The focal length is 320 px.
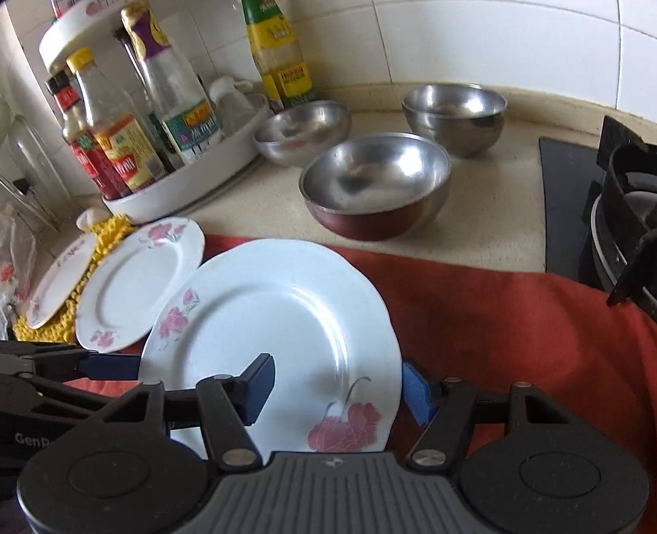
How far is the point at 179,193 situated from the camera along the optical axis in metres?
0.358

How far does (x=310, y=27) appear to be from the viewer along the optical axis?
0.391 meters

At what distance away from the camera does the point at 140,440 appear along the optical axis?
53 mm

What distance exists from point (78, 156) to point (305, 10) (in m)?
0.380

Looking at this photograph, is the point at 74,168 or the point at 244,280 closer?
the point at 244,280

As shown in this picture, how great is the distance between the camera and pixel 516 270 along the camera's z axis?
0.202 m

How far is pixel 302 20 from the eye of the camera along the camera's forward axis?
38.5 cm

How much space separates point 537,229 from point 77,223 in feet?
2.076

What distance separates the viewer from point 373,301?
0.146m

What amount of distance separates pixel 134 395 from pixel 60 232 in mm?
670

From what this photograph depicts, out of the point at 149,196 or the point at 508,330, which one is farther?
the point at 149,196

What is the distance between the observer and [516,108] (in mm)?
340

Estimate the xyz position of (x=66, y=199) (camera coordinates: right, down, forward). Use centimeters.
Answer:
(-52.9, -14.5, 48.3)

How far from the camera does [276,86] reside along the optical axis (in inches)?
16.02

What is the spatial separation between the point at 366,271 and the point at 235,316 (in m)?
0.099

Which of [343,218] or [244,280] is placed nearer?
[244,280]

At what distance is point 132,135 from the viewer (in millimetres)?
308

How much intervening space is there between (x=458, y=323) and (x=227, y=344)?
0.458 ft

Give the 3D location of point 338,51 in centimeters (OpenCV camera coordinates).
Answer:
(1.3, -32.5, 40.8)

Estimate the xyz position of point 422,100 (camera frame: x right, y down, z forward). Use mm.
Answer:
(106, -192, 324)

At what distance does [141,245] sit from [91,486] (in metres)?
0.360

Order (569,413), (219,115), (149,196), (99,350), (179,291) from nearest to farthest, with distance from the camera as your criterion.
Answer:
(569,413), (179,291), (99,350), (149,196), (219,115)

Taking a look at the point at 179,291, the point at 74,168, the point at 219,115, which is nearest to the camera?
the point at 179,291
